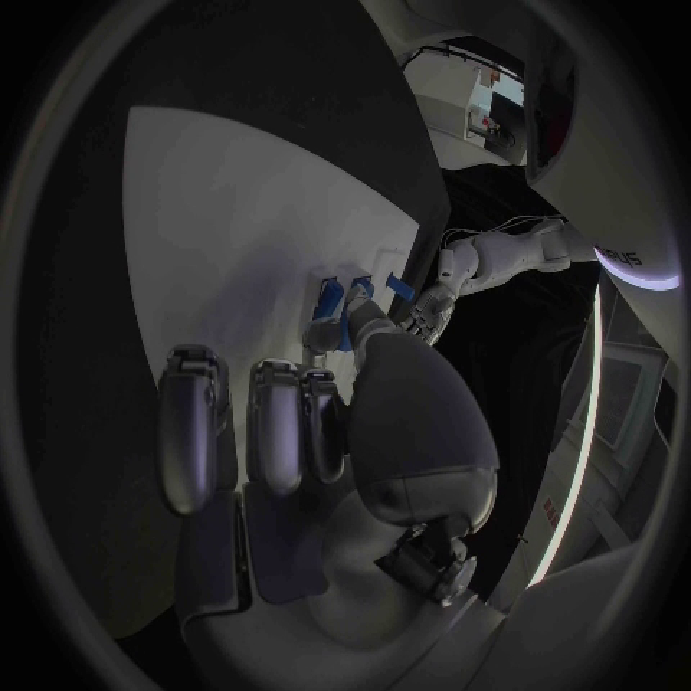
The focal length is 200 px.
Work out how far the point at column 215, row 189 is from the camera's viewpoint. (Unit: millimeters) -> Roughly 64 millimeters from the viewpoint.
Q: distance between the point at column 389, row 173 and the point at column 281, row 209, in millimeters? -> Approximately 137 millimeters.
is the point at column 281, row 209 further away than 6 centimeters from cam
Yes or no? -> Yes.
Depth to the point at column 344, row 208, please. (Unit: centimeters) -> 14.0 centimeters or so.
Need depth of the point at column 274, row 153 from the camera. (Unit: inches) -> 3.0 inches, roughly.
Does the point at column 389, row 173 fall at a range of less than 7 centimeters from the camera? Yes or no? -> No.
